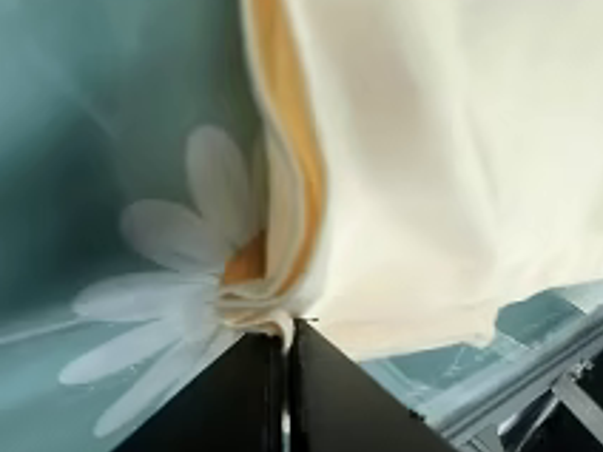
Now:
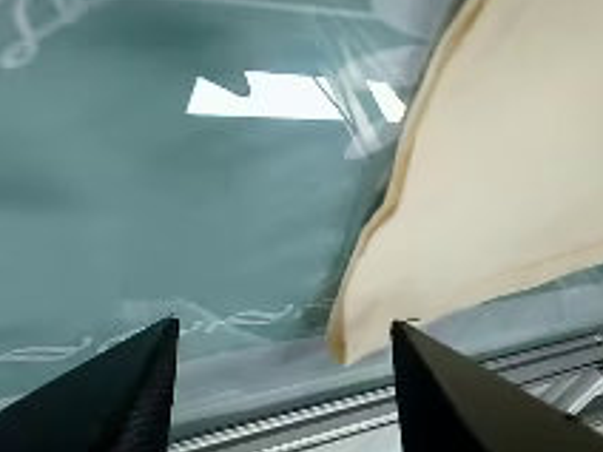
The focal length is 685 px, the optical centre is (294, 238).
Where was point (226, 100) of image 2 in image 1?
out of view
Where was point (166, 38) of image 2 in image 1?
out of view
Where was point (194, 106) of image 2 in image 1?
out of view
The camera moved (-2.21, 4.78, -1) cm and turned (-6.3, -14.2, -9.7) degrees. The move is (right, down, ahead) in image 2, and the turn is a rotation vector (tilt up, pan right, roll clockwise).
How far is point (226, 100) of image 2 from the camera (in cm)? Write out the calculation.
Match in image 1: out of view, so can't triangulate
Depth by eye ≈ 17.4 cm
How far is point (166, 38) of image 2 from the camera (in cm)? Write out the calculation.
Match in image 1: out of view, so can't triangulate
Depth by eye ≈ 15.4 cm
